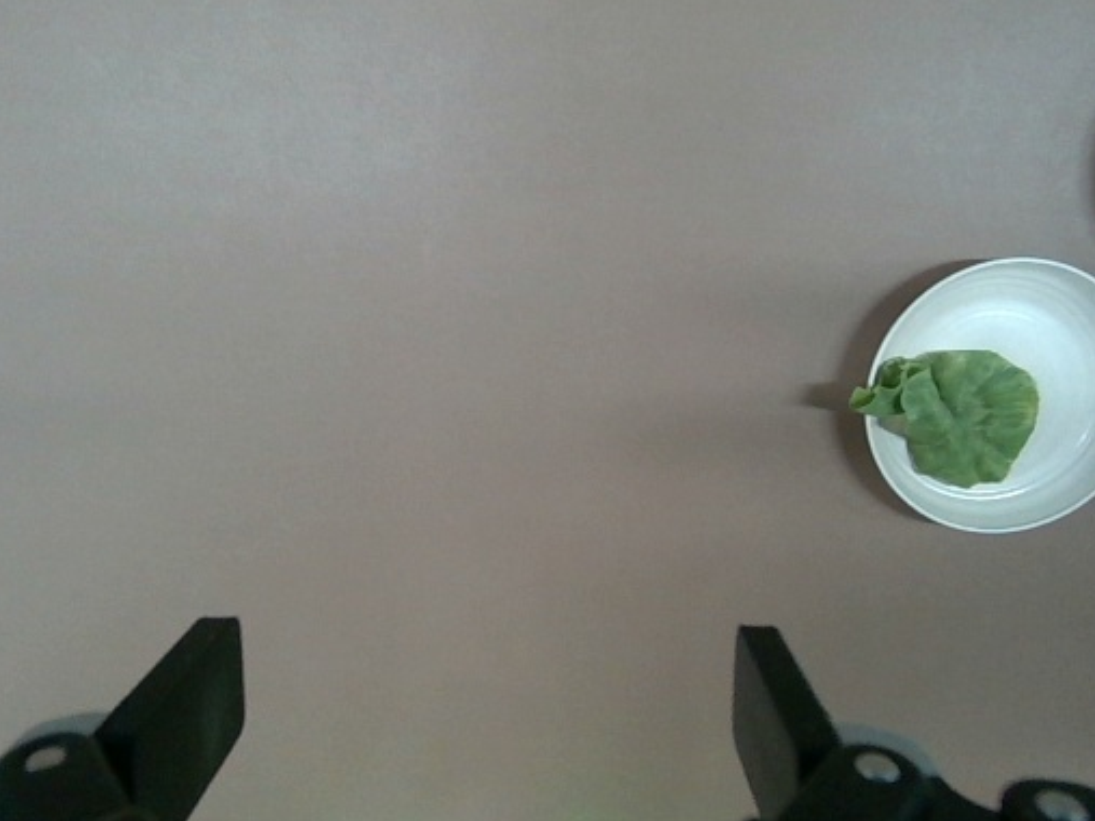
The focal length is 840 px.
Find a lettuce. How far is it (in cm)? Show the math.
Position in the image: (964, 407)
Endpoints: (881, 367), (1020, 450)
Apparent span = √((1020 - 881)² + (450 - 367)²) = 162 px
True span ≈ 11.8 cm
Distance from the camera = focal length × true span / apparent span = 840 × 11.8 / 162 = 61.2 cm
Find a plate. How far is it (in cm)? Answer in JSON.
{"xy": [1050, 318], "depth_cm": 58.4}
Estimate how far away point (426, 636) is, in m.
0.648
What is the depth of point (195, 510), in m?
0.632
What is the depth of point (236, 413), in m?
0.616
